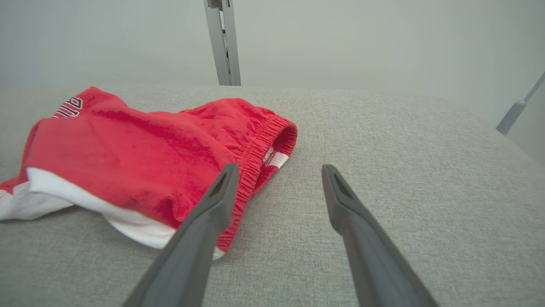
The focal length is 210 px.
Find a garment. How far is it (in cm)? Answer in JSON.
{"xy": [118, 160], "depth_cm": 16.4}
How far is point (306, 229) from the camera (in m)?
0.166
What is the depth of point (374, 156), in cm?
23.0
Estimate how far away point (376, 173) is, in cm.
21.1
